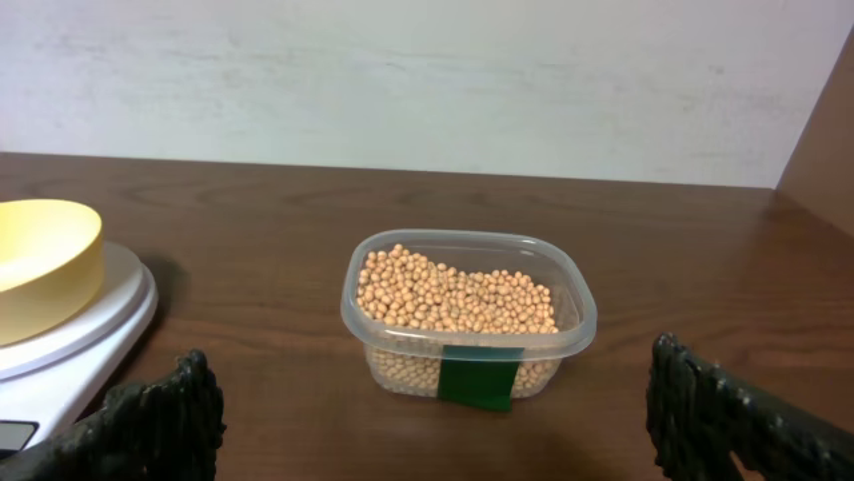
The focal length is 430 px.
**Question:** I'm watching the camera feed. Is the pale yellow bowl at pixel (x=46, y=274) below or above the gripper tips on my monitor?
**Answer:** The pale yellow bowl at pixel (x=46, y=274) appears above the gripper tips in the frame.

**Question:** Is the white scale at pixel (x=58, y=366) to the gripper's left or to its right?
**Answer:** My answer: left.

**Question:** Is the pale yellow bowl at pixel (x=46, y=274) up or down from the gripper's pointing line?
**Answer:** It's down.

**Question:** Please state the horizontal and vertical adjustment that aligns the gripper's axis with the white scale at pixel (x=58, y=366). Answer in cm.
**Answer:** It's 22.7 cm to the left and 11.2 cm down in the gripper's frame.

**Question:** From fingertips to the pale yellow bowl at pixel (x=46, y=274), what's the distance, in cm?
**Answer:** 26.8 cm from the fingertips.

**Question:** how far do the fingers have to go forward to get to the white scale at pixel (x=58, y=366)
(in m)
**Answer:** 0.136 m more.

